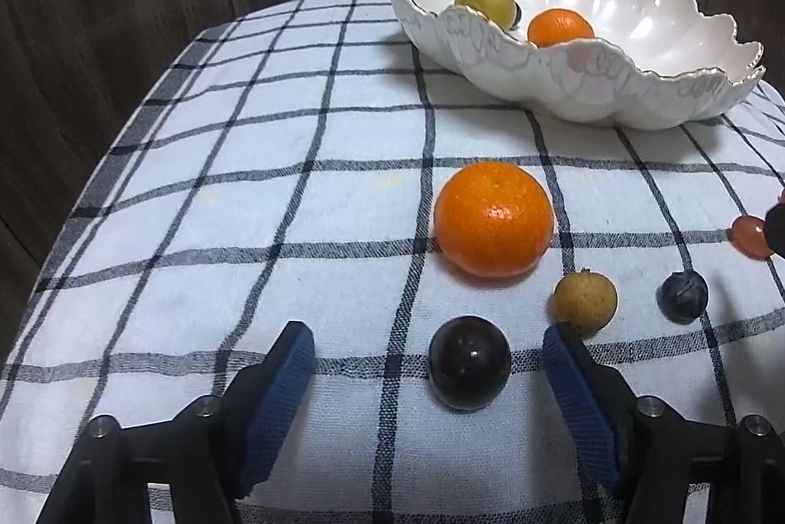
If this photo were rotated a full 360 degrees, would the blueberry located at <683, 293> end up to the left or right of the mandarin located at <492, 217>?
right
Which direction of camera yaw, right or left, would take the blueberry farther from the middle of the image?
left
